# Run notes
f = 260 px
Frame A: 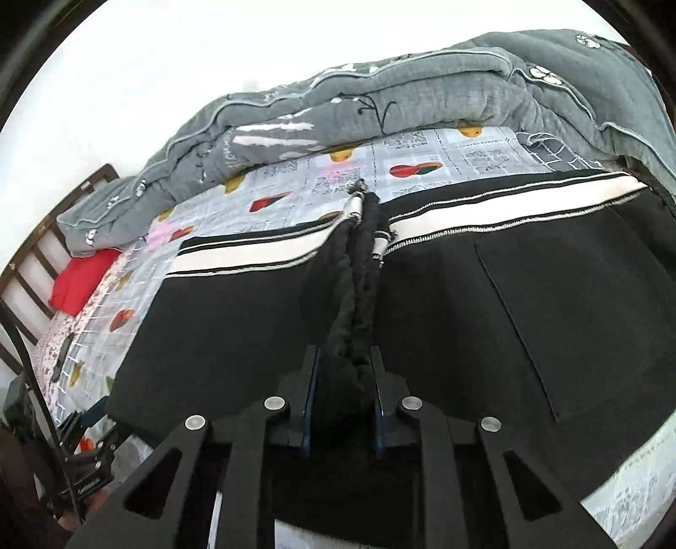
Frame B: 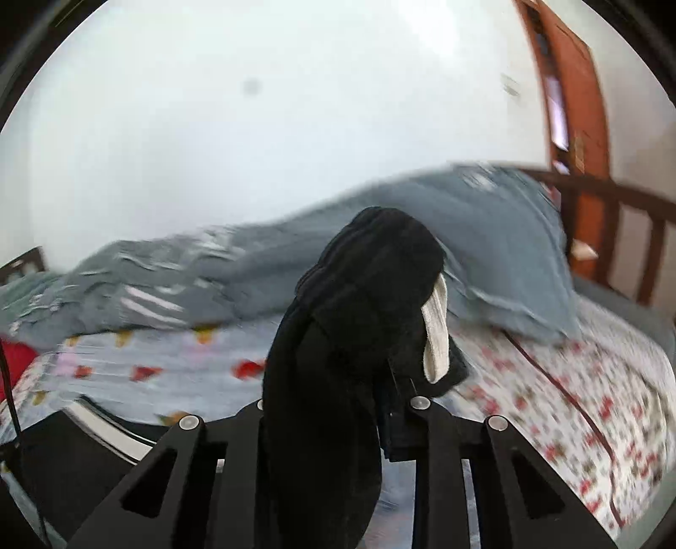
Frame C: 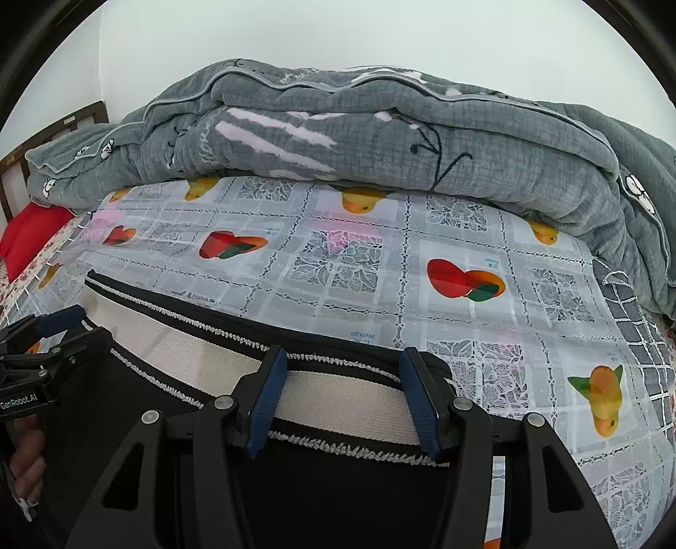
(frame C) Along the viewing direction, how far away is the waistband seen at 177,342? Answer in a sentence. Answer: The camera is 4.9 inches from the waistband seen at 177,342.
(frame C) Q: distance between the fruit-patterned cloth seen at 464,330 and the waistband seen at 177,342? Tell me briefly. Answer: Around 7.8 inches, point to point.
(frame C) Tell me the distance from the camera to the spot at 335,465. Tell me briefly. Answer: Estimated at 3.5 inches.
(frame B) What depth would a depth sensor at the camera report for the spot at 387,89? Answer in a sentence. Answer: It's 25.1 inches away.
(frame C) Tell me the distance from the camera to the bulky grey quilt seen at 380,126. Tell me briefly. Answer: Looks like 9.7 inches.
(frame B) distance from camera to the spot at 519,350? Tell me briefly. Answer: 13.3 inches.
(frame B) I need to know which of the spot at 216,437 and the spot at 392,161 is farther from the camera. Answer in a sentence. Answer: The spot at 392,161 sits farther back.
